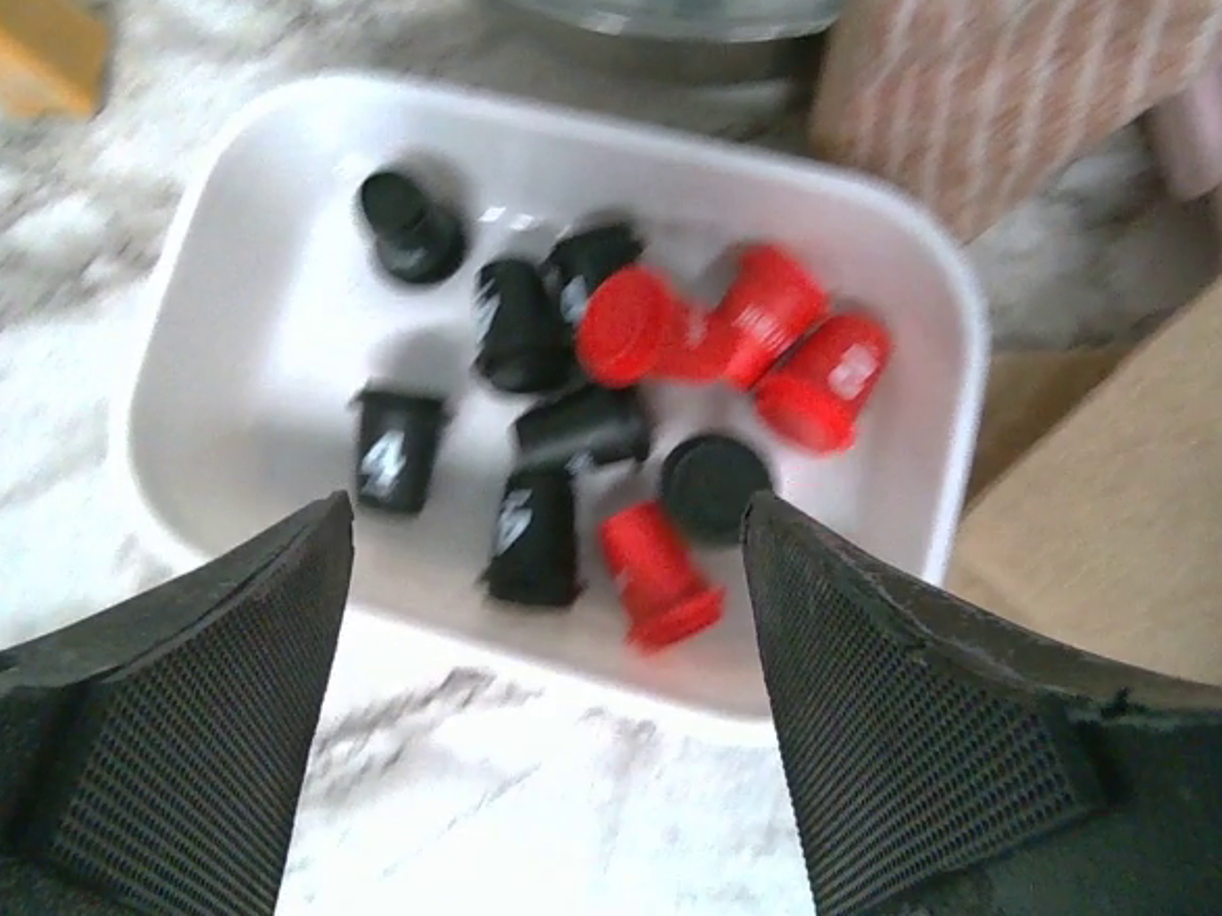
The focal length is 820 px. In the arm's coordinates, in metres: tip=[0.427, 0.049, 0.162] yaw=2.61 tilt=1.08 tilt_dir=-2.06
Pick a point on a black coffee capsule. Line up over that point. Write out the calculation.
Black coffee capsule: pixel (536, 550)
Spot straight below the gripper: (577, 550)
Offset right in the picture: about -0.014 m
Offset up in the picture: about 0.000 m
Picture right, in the arm's axes = (cos(yaw), sin(yaw)) = (cos(2.61), sin(2.61)) = (-0.862, 0.507)
Picture up, in the arm's axes = (-sin(yaw), cos(yaw)) = (-0.507, -0.862)
Move = offset right * picture right + offset up * picture up = -0.014 * (-0.862, 0.507) + 0.000 * (-0.507, -0.862) = (0.012, -0.007) m
Target = tip + move = (0.427, 0.049) + (0.012, -0.007) = (0.439, 0.042) m
Distance to move = sqrt(0.012^2 + (-0.007)^2) = 0.014 m
Lined up before the move (within 0.02 m)? 0.014 < 0.02, so yes
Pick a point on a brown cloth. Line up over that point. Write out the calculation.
Brown cloth: pixel (998, 42)
Spot straight below the gripper: (577, 550)
Offset right in the picture: about 0.125 m
Offset up in the picture: about 0.140 m
Picture right, in the arm's axes = (cos(yaw), sin(yaw)) = (cos(2.61), sin(2.61)) = (-0.862, 0.507)
Picture up, in the arm's axes = (-sin(yaw), cos(yaw)) = (-0.507, -0.862)
Move = offset right * picture right + offset up * picture up = 0.125 * (-0.862, 0.507) + 0.140 * (-0.507, -0.862) = (-0.179, -0.057) m
Target = tip + move = (0.427, 0.049) + (-0.179, -0.057) = (0.248, -0.008) m
Distance to move = sqrt((-0.179)^2 + (-0.057)^2) = 0.188 m
Lined up before the move (within 0.02 m)? 0.188 >= 0.02, so no
